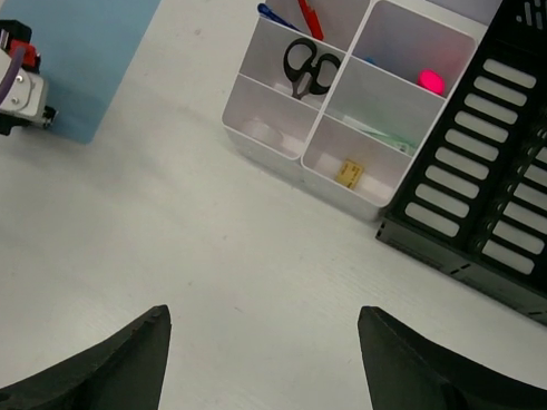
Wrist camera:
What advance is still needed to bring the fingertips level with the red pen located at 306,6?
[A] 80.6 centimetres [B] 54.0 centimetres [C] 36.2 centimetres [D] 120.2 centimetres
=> [C] 36.2 centimetres
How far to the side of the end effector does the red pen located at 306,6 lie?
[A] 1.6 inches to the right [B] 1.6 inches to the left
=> [A] 1.6 inches to the right
